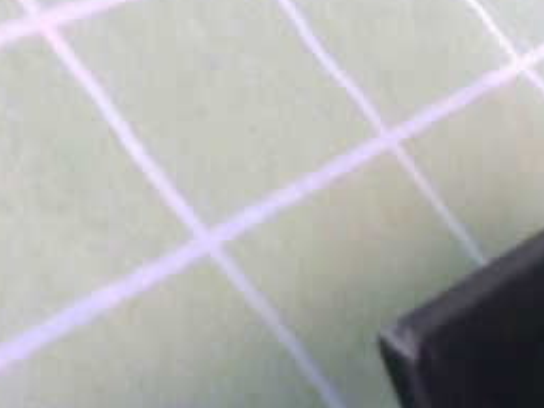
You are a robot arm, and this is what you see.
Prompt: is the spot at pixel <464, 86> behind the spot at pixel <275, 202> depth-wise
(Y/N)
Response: Y

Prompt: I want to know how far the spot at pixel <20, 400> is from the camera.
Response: The spot at pixel <20, 400> is at a depth of 14.9 centimeters.

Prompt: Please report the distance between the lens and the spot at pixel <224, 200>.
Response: The camera's distance to the spot at pixel <224, 200> comes out to 18.4 centimeters.

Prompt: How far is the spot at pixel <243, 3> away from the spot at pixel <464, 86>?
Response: A string stretched from the spot at pixel <243, 3> to the spot at pixel <464, 86> would measure 4.6 centimeters.

